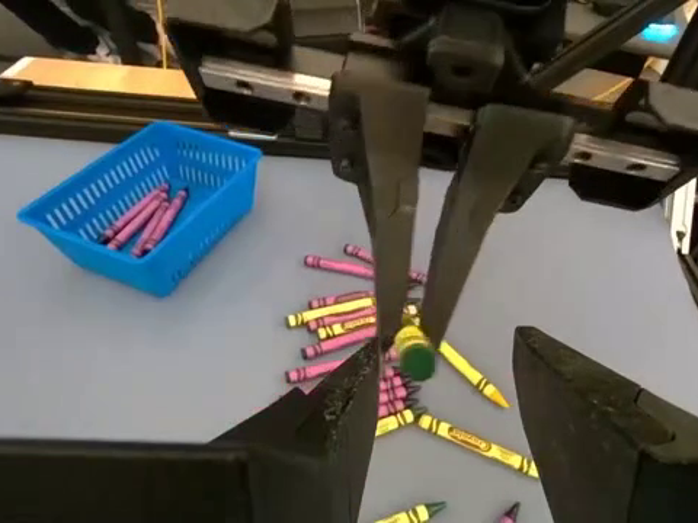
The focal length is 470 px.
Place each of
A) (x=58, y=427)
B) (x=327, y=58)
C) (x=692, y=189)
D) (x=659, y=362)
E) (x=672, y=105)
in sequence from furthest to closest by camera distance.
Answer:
(x=692, y=189) > (x=659, y=362) > (x=58, y=427) > (x=327, y=58) > (x=672, y=105)

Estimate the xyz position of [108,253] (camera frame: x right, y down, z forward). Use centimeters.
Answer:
(-16.1, -0.5, 33.1)

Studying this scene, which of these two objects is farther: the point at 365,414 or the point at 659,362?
the point at 659,362

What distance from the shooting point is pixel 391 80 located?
0.138m

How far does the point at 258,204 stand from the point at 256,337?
0.496 feet

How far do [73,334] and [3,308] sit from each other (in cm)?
6.1

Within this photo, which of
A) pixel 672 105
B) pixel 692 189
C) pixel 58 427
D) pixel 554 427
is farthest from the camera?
pixel 692 189

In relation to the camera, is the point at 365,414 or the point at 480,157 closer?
the point at 365,414

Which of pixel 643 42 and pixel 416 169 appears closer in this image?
pixel 416 169

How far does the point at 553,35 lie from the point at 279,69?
0.286 feet

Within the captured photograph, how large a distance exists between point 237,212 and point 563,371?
37.9cm

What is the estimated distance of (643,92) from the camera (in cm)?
13.5

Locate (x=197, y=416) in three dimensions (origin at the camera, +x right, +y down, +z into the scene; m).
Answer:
(-0.096, 0.099, 0.309)

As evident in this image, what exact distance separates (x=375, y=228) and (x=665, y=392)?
0.307 meters

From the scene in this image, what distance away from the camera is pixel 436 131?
15.8cm

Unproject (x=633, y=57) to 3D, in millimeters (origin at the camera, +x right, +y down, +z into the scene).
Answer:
(410, -295, 641)

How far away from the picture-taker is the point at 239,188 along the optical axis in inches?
15.91

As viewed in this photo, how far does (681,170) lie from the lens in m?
0.151

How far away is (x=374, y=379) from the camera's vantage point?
87 mm

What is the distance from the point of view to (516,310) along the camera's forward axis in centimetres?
37.0

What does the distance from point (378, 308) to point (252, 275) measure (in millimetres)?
269

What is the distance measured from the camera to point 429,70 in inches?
5.59

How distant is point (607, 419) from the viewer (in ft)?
0.199
